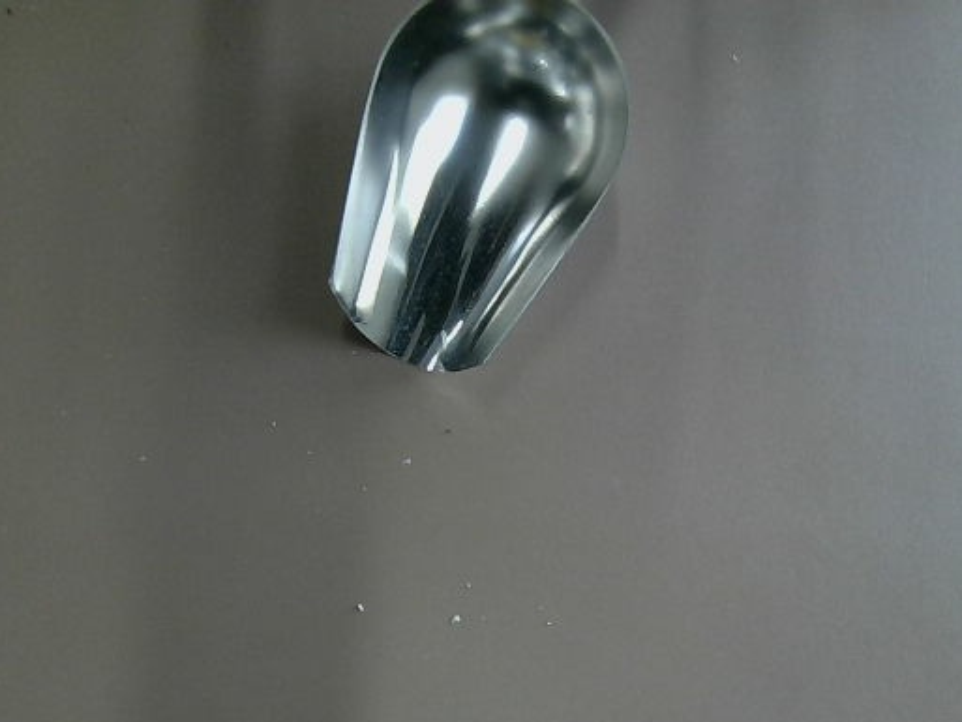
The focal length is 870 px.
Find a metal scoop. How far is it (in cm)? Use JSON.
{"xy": [497, 107], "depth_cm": 33.7}
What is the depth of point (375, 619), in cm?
35.5
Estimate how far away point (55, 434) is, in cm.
34.9
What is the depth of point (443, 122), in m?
0.335
